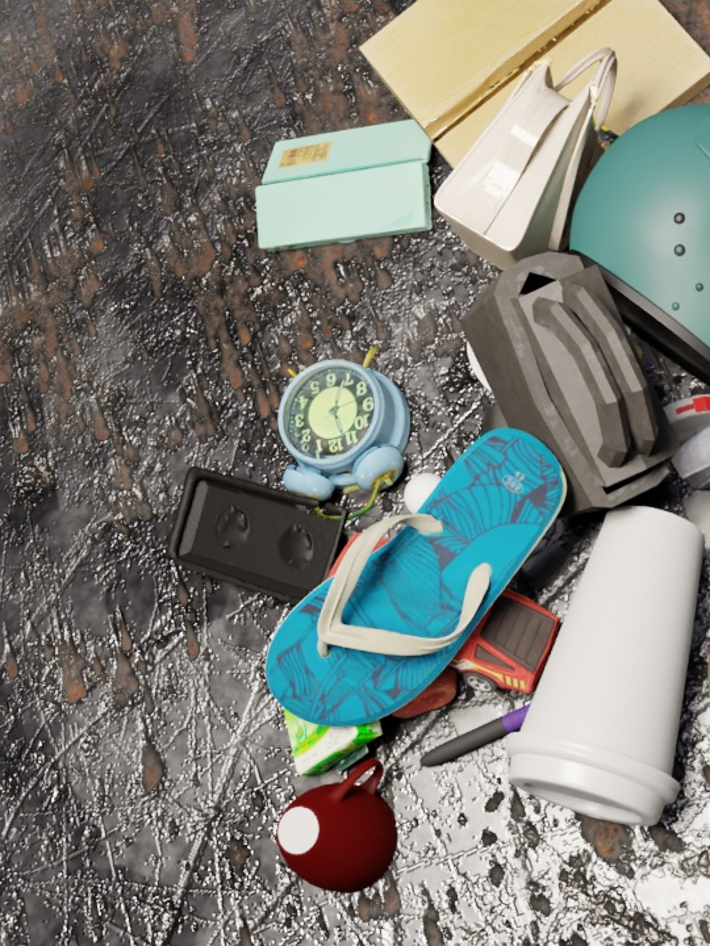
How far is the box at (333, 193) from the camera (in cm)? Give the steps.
Opposite edges: (255, 198), (429, 175)
Physical span parallel to the image plane ≈ 17.7 cm
Apparent span = sqrt((429 - 255)^2 + (198 - 175)^2) = 176 px
Focal length ≈ 1210 px
Distance = focal length * physical span / apparent span = 1210 * 17.7 / 176 = 121.7 cm
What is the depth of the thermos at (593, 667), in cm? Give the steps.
Opposite edges: (621, 508), (589, 816)
Physical span parallel to the image plane ≈ 23.6 cm
Apparent span = sqrt((621 - 589)^2 + (816 - 508)^2) = 310 px
Distance = focal length * physical span / apparent span = 1210 * 23.6 / 310 = 92.1 cm
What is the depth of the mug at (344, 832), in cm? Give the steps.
Opposite edges: (361, 761), (361, 889)
Physical span parallel to the image plane ≈ 10.3 cm
Apparent span = 889 - 761 = 128 px
Distance = focal length * physical span / apparent span = 1210 * 10.3 / 128 = 97.4 cm
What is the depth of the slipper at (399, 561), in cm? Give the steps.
Opposite edges: (541, 441), (300, 717)
Physical span parallel to the image plane ≈ 27.7 cm
Apparent span = sqrt((541 - 300)^2 + (717 - 441)^2) = 366 px
Distance = focal length * physical span / apparent span = 1210 * 27.7 / 366 = 91.6 cm
